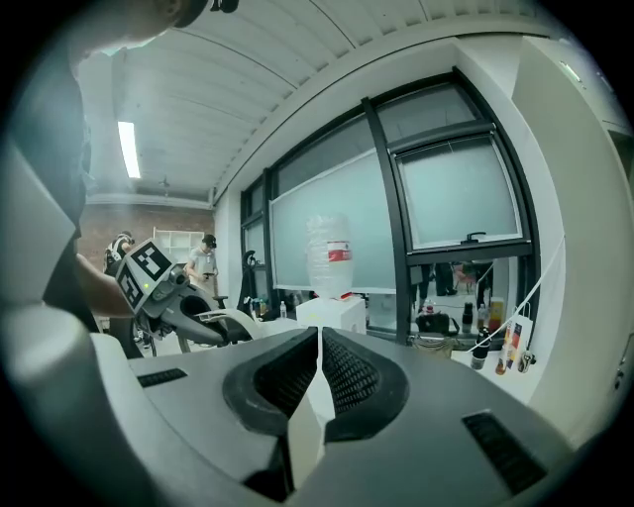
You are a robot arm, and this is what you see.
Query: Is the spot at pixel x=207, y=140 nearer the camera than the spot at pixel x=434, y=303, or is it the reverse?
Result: spot at pixel x=434, y=303
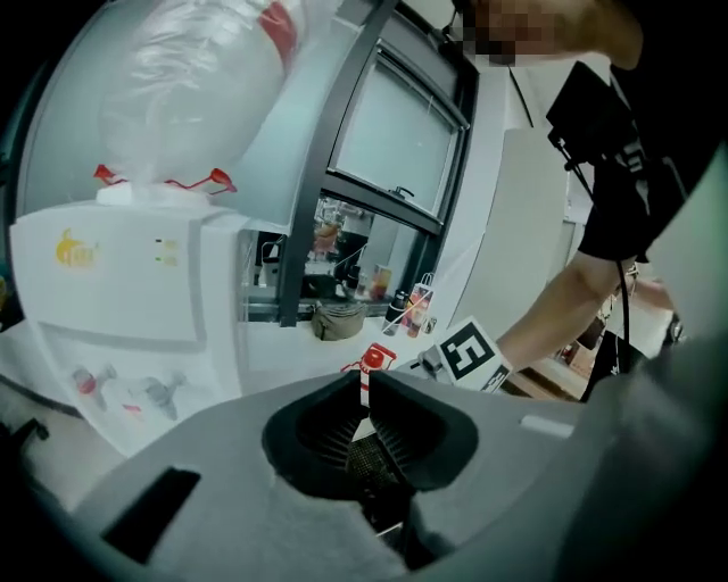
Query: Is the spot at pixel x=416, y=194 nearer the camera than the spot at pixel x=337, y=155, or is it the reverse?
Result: spot at pixel x=337, y=155
